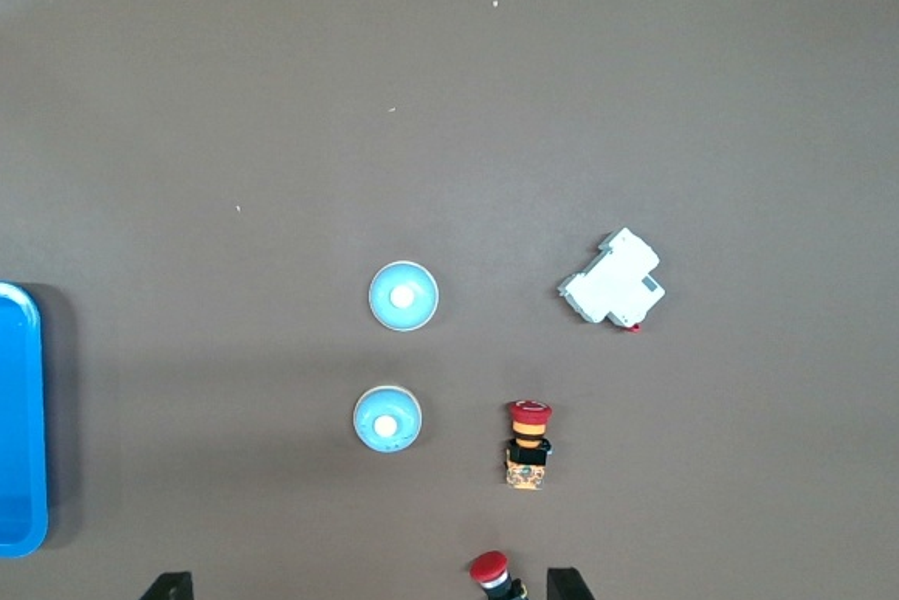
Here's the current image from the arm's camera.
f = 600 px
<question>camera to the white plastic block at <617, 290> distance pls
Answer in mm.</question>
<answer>518 mm</answer>
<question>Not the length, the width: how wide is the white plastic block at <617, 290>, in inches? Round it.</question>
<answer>3 in</answer>
